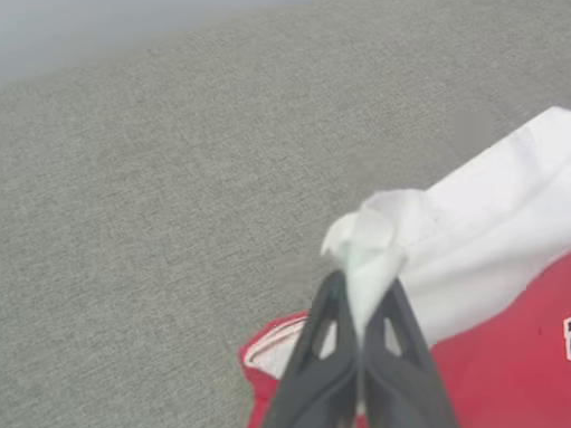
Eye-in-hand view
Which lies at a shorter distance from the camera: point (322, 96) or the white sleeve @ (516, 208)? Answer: white sleeve @ (516, 208)
